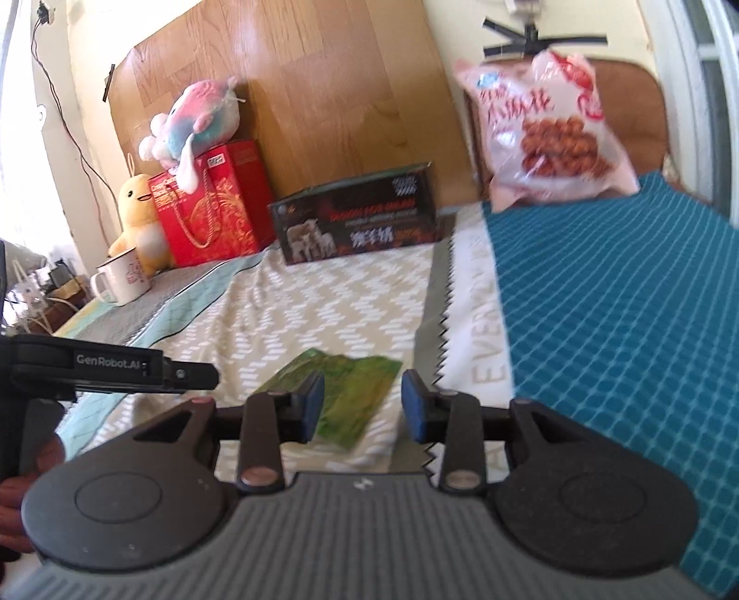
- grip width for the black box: 9.1 cm.
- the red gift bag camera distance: 56.7 cm.
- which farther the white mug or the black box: The white mug.
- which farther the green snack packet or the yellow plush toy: The yellow plush toy.
